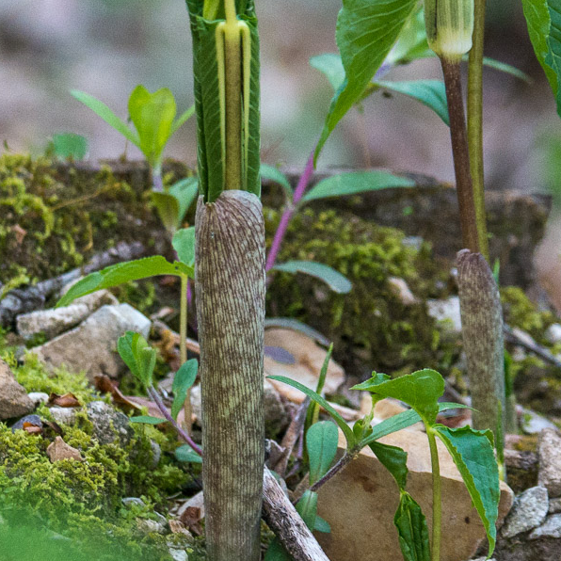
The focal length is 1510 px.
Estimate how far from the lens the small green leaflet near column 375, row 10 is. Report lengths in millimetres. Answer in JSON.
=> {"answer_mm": 340}
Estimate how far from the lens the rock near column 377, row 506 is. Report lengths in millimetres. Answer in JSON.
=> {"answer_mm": 332}
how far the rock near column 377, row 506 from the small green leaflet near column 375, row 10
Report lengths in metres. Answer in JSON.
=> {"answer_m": 0.111}
